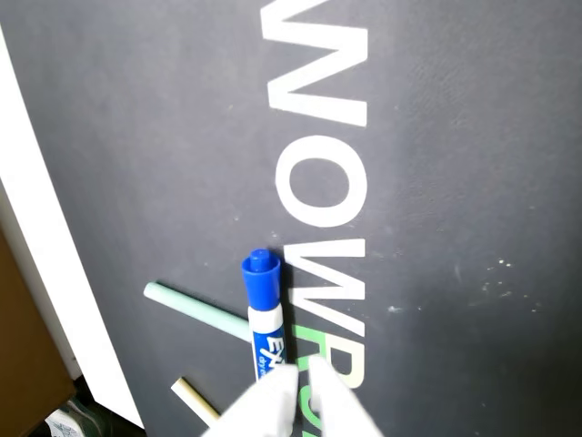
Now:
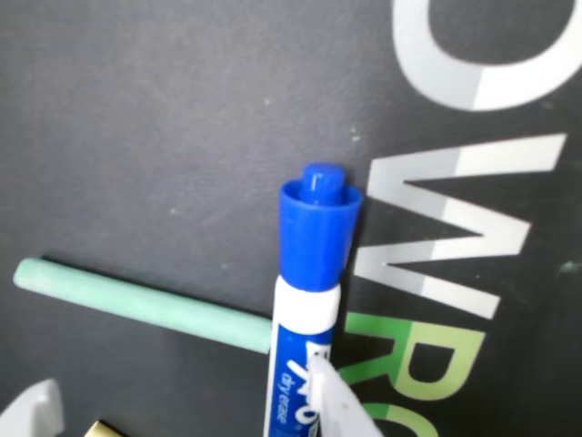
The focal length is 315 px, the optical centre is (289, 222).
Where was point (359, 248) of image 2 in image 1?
[288, 289]
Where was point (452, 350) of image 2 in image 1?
[350, 355]
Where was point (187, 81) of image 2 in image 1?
[206, 210]
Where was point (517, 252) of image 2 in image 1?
[364, 298]
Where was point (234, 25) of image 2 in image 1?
[220, 190]
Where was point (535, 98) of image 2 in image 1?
[345, 222]
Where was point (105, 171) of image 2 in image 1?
[180, 244]
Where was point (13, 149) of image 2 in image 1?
[145, 233]
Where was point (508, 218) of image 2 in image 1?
[353, 278]
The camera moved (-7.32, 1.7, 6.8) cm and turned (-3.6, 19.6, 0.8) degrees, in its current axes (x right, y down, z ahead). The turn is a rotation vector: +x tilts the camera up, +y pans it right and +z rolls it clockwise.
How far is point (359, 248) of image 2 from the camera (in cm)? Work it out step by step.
Match in image 1: (288, 289)
Lens distortion: small
Without the rotation = (288, 289) rotated by (3.6, -19.6, -0.8) degrees = (177, 273)
Disparity in x = 177 - 359 = -182 px
Pixels from centre = 177 - 289 = -112 px
Depth = (focal length * move right - pixels from centre * move ahead) / disparity = (315 * (-7.32) - (-112) * 6.8) / (-182) = (-2305.8 - (-761.6)) / (-182) = -1544.2 / (-182) = 8.5 cm
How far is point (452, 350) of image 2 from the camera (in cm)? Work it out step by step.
Match in image 1: (350, 355)
Lens distortion: small
Without the rotation = (350, 355) rotated by (3.6, -19.6, -0.8) degrees = (243, 331)
Disparity in x = 243 - 452 = -209 px
Pixels from centre = 243 - 289 = -46 px
Depth = (focal length * move right - pixels from centre * move ahead) / disparity = (315 * (-7.32) - (-46) * 6.8) / (-209) = (-2305.8 - (-312.8)) / (-209) = -1993 / (-209) = 9.5 cm
